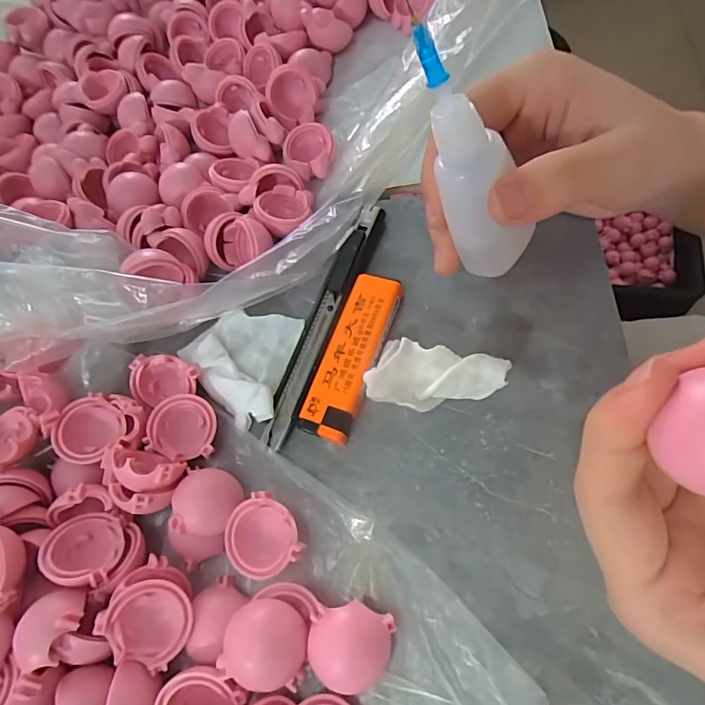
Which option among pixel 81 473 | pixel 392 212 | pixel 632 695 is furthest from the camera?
pixel 392 212

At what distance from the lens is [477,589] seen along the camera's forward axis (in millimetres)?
178

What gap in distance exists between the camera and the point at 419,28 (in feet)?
0.448

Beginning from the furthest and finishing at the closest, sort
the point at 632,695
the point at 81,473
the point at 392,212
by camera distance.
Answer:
1. the point at 392,212
2. the point at 81,473
3. the point at 632,695

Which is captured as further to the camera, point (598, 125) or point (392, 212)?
point (392, 212)

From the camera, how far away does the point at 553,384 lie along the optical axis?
0.667ft

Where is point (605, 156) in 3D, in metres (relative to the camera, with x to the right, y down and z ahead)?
(0.087, -0.067, 0.162)

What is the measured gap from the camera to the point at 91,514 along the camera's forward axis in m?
0.199

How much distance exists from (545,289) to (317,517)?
14.4 cm

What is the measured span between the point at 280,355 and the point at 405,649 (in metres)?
0.134

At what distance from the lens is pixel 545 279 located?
219 mm

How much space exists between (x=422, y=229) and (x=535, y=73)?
0.297 ft

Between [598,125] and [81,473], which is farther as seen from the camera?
[81,473]

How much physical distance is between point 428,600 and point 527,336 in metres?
0.119

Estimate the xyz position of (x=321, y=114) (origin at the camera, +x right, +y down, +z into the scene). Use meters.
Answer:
(-0.019, -0.146, 0.291)

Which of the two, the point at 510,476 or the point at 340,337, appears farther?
the point at 340,337

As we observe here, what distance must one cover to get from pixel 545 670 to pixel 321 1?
0.368m

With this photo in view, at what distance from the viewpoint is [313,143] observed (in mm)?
268

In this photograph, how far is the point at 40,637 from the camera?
0.559 feet

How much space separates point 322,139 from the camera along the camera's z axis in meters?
0.266

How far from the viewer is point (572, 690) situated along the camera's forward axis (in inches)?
6.34

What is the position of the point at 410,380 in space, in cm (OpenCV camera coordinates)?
(2.5, 1.2, 20.4)

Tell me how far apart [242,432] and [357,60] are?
0.823 feet
